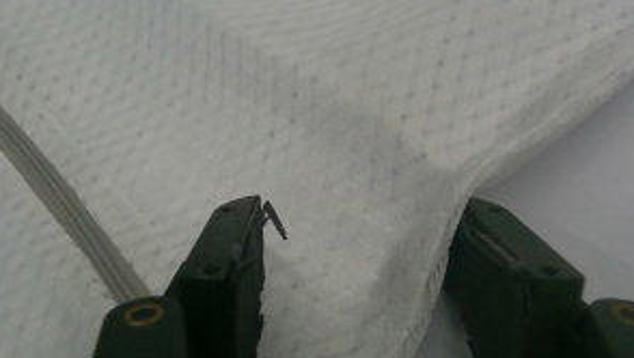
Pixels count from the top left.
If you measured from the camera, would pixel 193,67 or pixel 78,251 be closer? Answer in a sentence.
Of pixel 193,67 and pixel 78,251, the one in front from the camera's view is pixel 78,251.

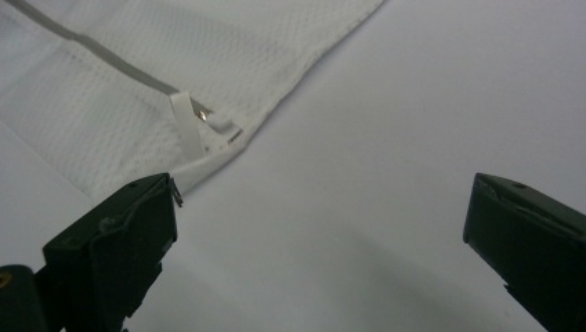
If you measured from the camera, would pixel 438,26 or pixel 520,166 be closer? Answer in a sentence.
Of pixel 438,26 and pixel 520,166, the one in front from the camera's view is pixel 520,166.

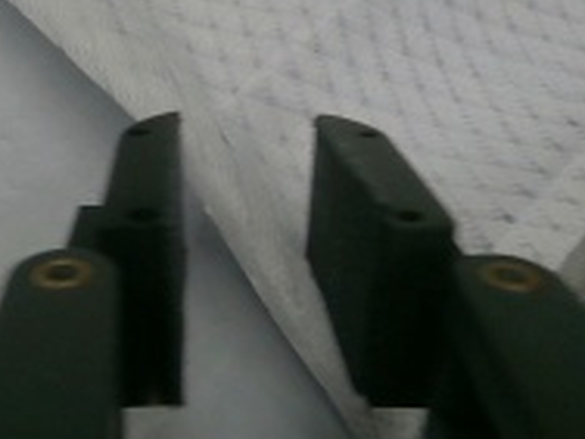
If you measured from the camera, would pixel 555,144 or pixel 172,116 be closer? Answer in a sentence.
Of pixel 555,144 and pixel 172,116, the one in front from the camera's view is pixel 172,116.

